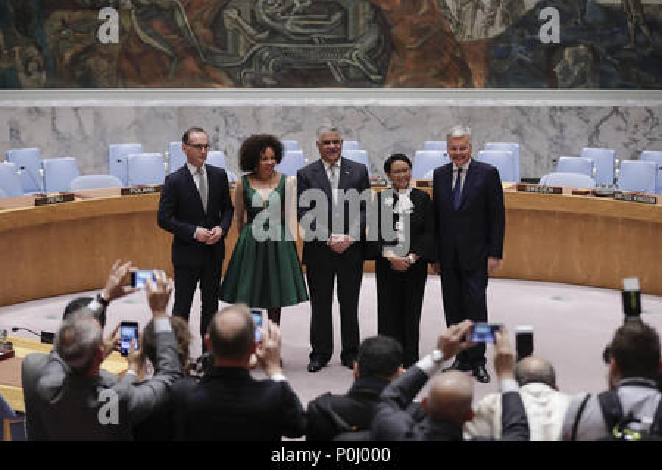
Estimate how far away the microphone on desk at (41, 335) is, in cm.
564.8
